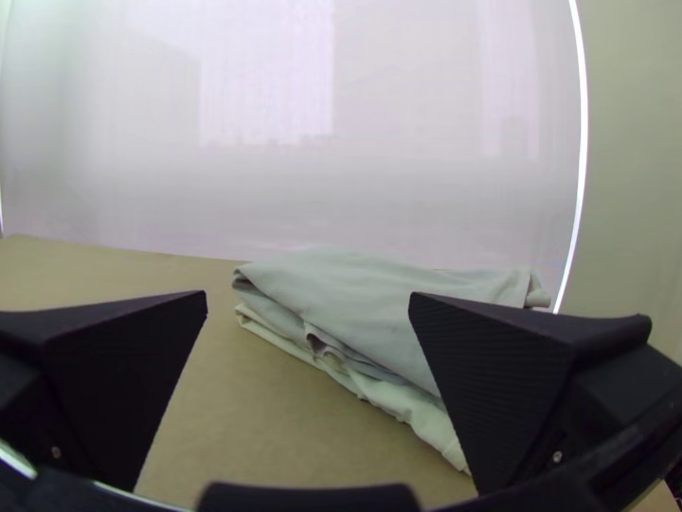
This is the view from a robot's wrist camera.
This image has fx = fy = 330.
The light grey cloth at (356, 294) and the surface at (566, 251) sit about 679 mm from each other.
A straight line from the cream cloth at (396, 396) to the surface at (512, 177) would be 585 mm long.
In this photo, of the light grey cloth at (356, 294) and the cream cloth at (396, 396), the one closer to the camera is the cream cloth.
When the surface at (217, 470) and the surface at (512, 177) are compared by distance to the camera, the closer is the surface at (217, 470).
Measured from the camera, the farther of the surface at (302, 448) and the surface at (452, 238) is the surface at (452, 238).
